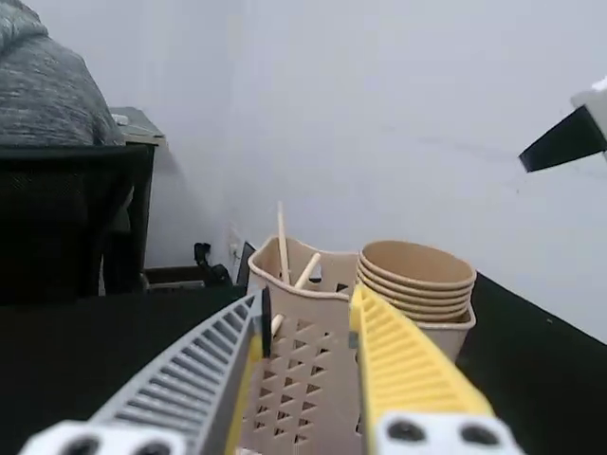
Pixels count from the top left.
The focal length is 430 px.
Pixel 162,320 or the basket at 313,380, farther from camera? pixel 162,320
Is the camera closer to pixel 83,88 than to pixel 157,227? Yes
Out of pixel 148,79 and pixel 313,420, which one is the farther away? pixel 148,79
